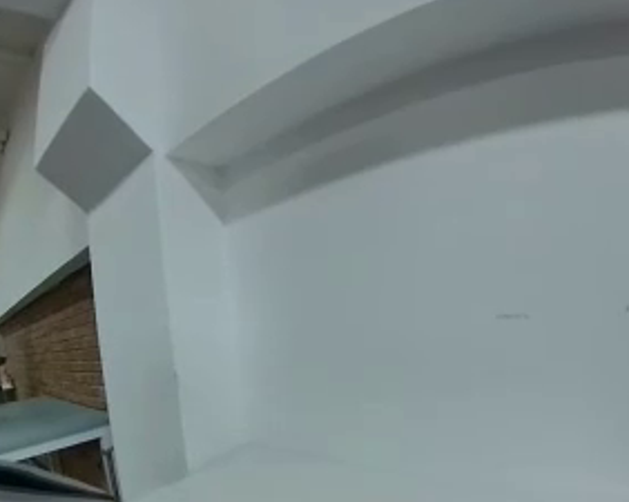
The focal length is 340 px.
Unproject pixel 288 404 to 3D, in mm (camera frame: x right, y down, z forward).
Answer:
(-46, 335, 696)

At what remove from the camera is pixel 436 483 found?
510 millimetres

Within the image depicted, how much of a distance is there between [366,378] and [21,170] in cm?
236.8

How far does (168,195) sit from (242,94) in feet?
0.86

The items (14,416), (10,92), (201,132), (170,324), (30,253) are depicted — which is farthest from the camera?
(10,92)

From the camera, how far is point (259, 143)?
0.80 meters

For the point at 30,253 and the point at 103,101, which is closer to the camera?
the point at 103,101

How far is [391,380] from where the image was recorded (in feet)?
1.96

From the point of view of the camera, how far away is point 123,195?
78.0 centimetres

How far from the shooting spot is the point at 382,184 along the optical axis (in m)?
0.65

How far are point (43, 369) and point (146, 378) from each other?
172.0 cm

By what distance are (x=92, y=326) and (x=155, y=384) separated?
870mm

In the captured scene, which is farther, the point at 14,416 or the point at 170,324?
the point at 14,416

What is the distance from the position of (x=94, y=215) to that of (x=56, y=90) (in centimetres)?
37.3

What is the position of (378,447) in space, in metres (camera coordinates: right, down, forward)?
(0.139, 0.363, 0.587)

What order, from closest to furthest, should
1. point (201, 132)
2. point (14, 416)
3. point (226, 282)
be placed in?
1. point (201, 132)
2. point (226, 282)
3. point (14, 416)

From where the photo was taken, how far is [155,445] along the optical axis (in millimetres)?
626

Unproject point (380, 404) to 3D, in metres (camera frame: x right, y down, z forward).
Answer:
(0.134, 0.277, 0.598)

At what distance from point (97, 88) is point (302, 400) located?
0.82 m

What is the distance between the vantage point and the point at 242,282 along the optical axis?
31.45 inches

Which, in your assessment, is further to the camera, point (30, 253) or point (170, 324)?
point (30, 253)

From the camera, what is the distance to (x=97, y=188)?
83.3cm

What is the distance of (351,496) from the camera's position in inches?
18.84
